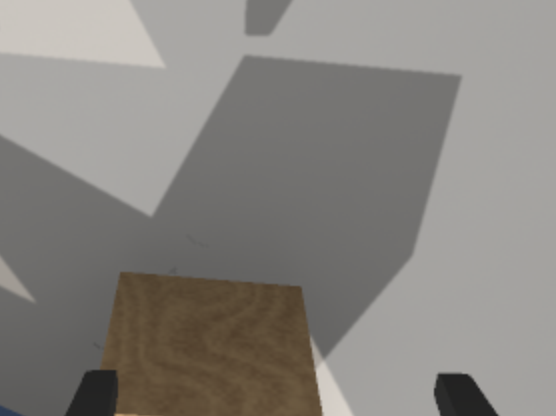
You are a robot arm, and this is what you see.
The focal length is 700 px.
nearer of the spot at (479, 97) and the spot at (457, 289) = The spot at (479, 97).
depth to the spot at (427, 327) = 15.8 centimetres.
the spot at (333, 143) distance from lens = 13.3 centimetres.
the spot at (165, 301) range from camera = 13.9 centimetres.
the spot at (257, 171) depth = 13.5 centimetres.
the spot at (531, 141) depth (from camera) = 13.6 centimetres.
